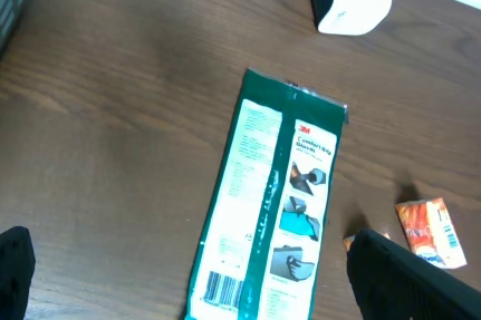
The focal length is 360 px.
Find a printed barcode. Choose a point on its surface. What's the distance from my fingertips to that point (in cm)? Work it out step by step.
Where the fingertips would meet: at (186, 248), depth ≈ 9.5 cm
Printed barcode: at (222, 293), depth ≈ 36.3 cm
Ahead = object depth − fingertip depth = 36.3 − 9.5 = 26.8 cm
Right of the fingertips ≈ 3.4 cm
Down from the fingertips ≈ 14.1 cm
Total distance = √(ahead² + right² + down²) = √(26.8² + 3.4² + 14.1²) = 30.5 cm
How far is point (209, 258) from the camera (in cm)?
37.1
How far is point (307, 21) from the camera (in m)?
0.507
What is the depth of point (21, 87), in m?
0.385
